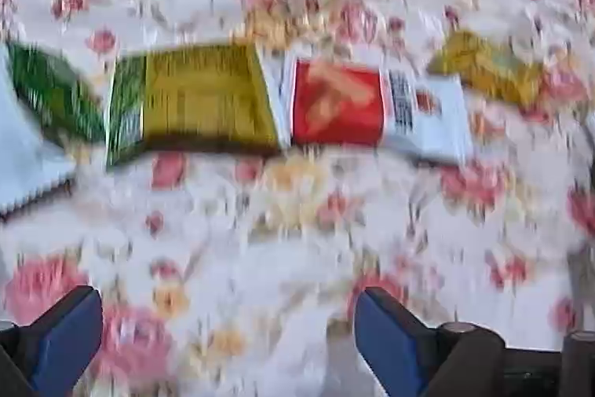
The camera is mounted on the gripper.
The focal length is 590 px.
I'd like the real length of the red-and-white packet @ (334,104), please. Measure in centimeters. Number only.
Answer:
7.7
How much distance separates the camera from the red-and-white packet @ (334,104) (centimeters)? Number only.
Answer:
22.7
